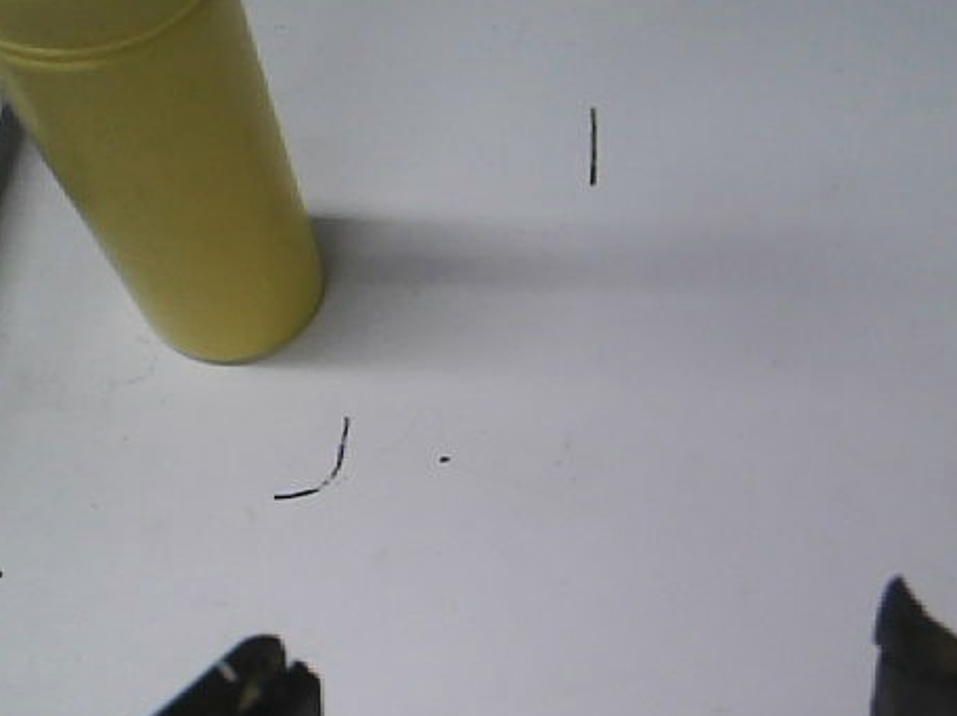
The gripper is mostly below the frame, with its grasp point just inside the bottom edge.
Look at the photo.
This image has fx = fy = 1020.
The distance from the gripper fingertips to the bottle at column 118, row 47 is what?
Right now, the bottle at column 118, row 47 is 19.6 cm from the gripper tips.
